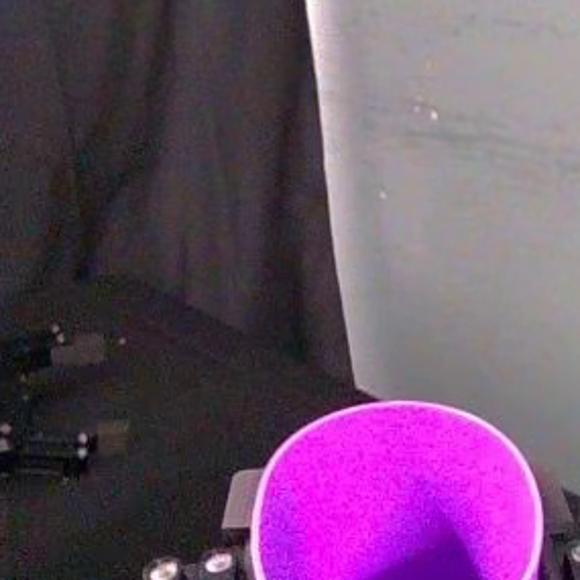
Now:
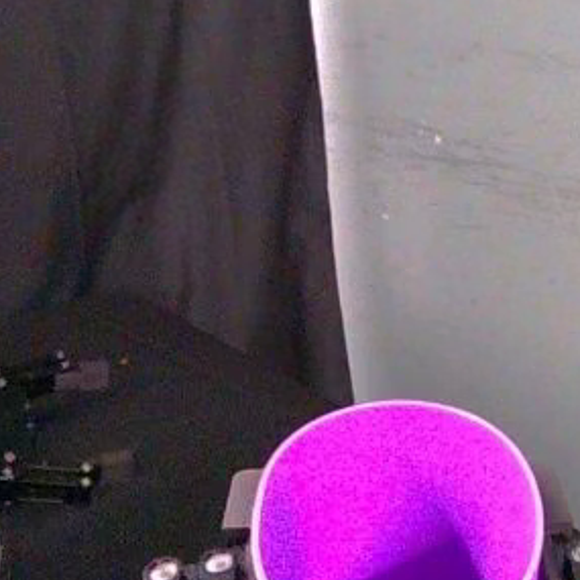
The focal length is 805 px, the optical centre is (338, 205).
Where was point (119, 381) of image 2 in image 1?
[116, 357]
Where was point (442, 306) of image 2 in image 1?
[441, 283]
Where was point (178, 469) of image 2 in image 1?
[176, 444]
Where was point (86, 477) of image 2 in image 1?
[83, 448]
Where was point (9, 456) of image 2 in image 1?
[5, 428]
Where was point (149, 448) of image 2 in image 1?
[148, 425]
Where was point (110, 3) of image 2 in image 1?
out of view
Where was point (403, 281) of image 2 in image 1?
[402, 260]
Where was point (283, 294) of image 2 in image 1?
[282, 274]
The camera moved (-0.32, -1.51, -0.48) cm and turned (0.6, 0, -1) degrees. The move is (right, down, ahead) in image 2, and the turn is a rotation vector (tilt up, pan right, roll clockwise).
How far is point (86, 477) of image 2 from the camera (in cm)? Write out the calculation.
Match in image 1: (83, 448)
Lens distortion: small
Corrected for the turn = (83, 448) rotated by (-0.6, 0, 1) degrees = (78, 453)
Disparity in y = 453 - 477 = -24 px
Pixels from centre = 453 - 205 = 248 px
Depth = (focal length · move down - pixels from centre · move ahead) / disparity = (805 · (-1.51) - 248 · (-0.48)) / (-24) = (-1215.55 - (-119.04)) / (-24) = -1096.51 / (-24) = 45.7 cm
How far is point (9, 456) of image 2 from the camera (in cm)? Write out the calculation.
Match in image 1: (5, 428)
Lens distortion: small
Corrected for the turn = (5, 428) rotated by (-0.6, 0, 1) degrees = (0, 431)
Disparity in y = 431 - 456 = -25 px
Pixels from centre = 431 - 205 = 226 px
Depth = (focal length · move down - pixels from centre · move ahead) / disparity = (805 · (-1.51) - 226 · (-0.48)) / (-25) = (-1215.55 - (-108.48)) / (-25) = -1107.07 / (-25) = 44.3 cm
